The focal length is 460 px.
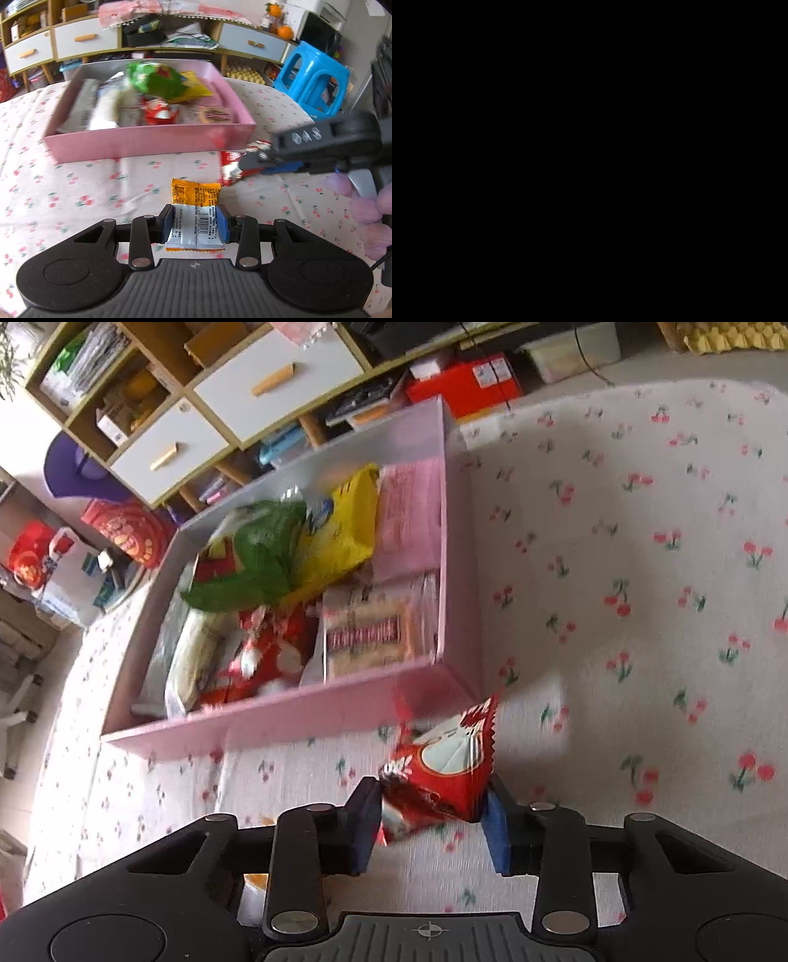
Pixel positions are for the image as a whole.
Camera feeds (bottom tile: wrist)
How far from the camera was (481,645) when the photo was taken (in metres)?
0.20

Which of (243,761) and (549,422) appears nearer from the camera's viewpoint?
(243,761)

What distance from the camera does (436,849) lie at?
16.6 centimetres

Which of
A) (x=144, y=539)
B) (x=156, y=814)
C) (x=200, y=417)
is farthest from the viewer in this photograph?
(x=144, y=539)

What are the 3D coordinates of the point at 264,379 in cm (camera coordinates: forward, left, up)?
(87.8, 29.5, 58.3)

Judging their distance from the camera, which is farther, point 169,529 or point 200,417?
point 169,529

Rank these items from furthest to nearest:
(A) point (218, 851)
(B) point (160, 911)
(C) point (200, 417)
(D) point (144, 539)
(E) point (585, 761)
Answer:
(D) point (144, 539)
(C) point (200, 417)
(E) point (585, 761)
(A) point (218, 851)
(B) point (160, 911)

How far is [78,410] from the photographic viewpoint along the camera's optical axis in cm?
90.4

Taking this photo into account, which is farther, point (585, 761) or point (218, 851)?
point (585, 761)

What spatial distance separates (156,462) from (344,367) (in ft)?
1.89

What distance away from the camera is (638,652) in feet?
0.54

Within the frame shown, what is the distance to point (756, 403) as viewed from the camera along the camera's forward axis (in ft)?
0.63

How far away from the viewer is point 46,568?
138.9 centimetres

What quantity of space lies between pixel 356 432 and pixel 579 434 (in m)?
0.14

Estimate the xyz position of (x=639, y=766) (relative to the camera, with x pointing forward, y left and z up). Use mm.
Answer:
(142, -86, -43)

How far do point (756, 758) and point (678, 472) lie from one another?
0.506ft

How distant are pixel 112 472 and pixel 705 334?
4.982 feet

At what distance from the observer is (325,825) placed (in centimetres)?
9.3

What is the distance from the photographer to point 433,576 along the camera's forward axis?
20.1cm

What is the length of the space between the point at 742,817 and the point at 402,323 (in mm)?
932

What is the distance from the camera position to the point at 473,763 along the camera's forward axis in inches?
4.48

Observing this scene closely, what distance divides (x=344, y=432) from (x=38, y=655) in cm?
213.6

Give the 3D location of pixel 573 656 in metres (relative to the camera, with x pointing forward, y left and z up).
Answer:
(0.179, -0.073, -0.005)
